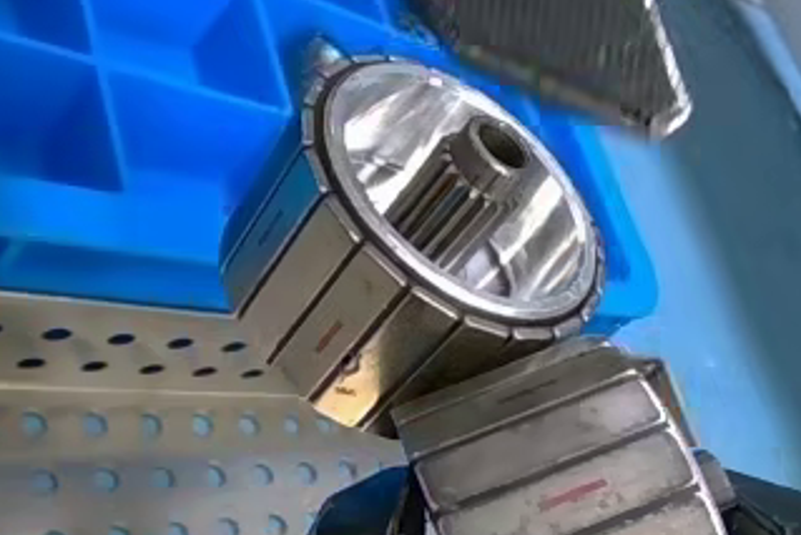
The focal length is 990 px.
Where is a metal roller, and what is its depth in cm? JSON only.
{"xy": [418, 194], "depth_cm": 9.9}
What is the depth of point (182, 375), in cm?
24.5
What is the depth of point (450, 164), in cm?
9.9
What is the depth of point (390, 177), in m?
0.098
